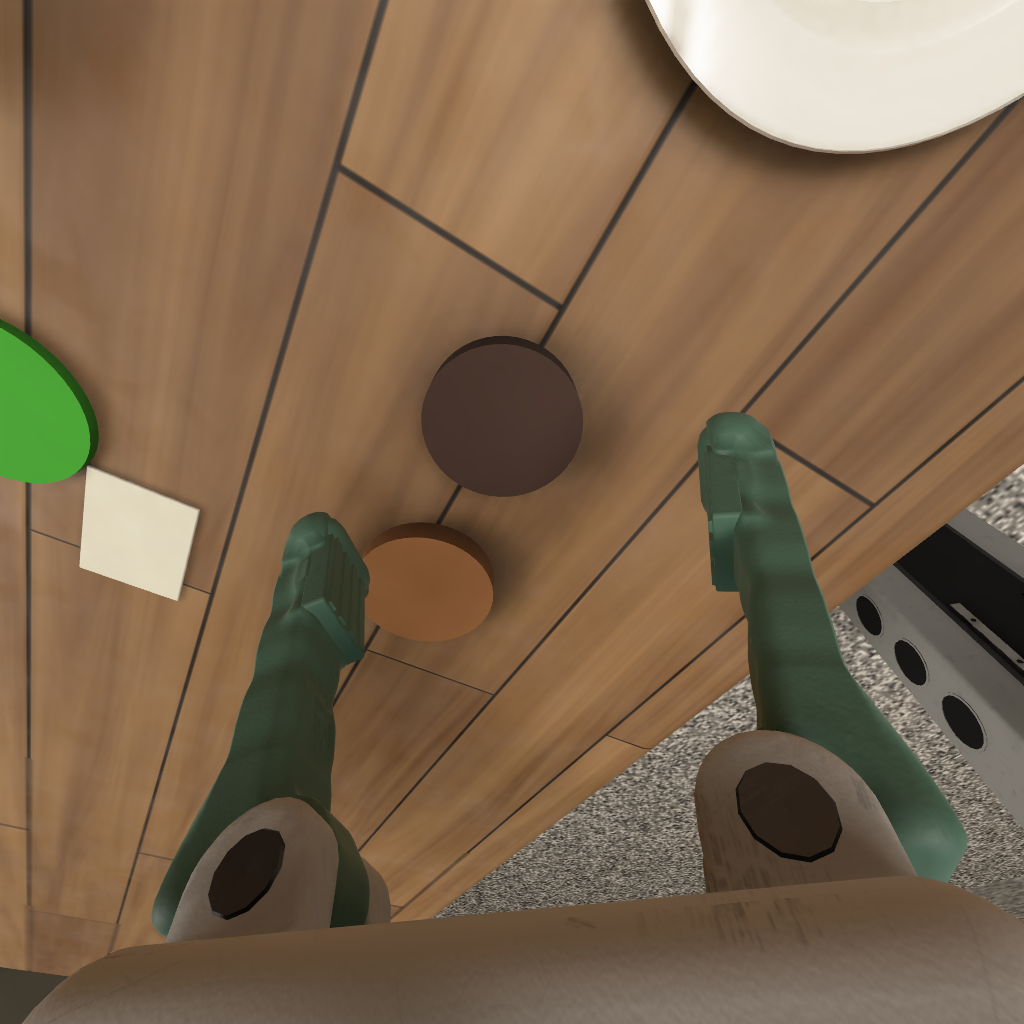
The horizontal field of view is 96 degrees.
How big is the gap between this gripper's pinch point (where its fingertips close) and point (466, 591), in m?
0.115

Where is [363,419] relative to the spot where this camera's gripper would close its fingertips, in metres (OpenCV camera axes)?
(-0.067, -0.039, 0.067)

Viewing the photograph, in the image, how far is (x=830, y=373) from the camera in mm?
191

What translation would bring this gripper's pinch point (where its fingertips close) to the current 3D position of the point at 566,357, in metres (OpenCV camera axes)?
(0.020, -0.061, 0.052)

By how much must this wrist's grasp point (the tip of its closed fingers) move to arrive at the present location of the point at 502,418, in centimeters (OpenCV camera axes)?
(-0.6, -3.6, 5.1)

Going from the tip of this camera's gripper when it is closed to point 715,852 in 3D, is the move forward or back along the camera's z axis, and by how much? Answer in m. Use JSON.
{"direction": "back", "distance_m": 0.089}

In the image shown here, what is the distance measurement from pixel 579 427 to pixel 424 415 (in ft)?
0.207

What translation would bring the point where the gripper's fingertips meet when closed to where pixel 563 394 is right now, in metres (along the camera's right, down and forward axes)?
(0.018, -0.044, 0.046)

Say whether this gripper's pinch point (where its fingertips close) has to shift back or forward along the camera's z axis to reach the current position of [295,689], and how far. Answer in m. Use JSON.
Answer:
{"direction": "back", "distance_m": 0.048}

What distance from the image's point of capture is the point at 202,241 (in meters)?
0.166

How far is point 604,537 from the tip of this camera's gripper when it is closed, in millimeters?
111

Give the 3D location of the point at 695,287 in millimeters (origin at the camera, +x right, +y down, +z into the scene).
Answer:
(69, -84, 174)

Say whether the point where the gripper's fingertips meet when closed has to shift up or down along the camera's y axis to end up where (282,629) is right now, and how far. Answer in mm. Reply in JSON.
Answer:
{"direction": "down", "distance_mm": 27}

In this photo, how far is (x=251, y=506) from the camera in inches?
8.95

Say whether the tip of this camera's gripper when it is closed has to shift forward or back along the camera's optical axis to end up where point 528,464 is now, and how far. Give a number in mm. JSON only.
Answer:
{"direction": "forward", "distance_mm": 63}

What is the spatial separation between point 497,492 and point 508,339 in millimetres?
64

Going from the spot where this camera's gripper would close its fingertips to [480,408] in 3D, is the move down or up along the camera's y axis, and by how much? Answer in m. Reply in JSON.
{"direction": "up", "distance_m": 0.040}

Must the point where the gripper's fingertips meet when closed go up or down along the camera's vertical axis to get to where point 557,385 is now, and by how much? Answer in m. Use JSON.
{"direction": "up", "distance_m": 0.048}

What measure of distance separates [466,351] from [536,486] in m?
0.064

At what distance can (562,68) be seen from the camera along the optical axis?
141 mm
